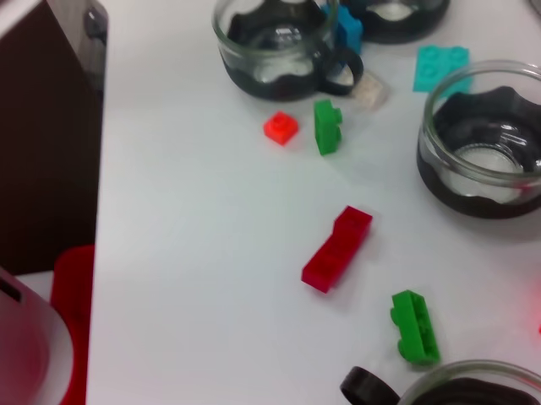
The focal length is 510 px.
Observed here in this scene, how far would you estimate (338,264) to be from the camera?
0.858ft

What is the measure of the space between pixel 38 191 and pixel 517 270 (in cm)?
83.1

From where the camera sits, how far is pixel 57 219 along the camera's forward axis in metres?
0.949

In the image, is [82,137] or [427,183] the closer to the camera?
[427,183]

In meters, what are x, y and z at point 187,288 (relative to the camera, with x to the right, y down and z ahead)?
(-0.047, 0.045, 0.274)

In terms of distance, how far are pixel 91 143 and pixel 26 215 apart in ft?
0.574

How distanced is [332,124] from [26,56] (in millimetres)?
673

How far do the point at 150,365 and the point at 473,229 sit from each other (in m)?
0.180

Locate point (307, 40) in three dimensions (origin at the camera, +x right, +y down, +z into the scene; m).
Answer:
(0.018, -0.094, 0.294)

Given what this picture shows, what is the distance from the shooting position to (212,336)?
25.9cm

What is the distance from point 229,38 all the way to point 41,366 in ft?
1.708

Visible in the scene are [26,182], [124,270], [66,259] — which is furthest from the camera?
[26,182]

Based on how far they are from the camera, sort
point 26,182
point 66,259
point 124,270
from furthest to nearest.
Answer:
point 26,182 > point 66,259 > point 124,270

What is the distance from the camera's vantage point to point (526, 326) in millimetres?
242

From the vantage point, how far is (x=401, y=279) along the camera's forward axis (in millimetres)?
262

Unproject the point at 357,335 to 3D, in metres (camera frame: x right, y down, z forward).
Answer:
(0.040, 0.064, 0.250)

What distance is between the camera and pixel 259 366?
248 millimetres

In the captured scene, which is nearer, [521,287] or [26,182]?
[521,287]

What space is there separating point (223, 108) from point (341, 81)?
8.0cm

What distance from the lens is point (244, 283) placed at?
0.272 metres

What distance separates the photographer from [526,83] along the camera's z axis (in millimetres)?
318

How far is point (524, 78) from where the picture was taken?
32.1 cm

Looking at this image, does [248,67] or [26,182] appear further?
[26,182]
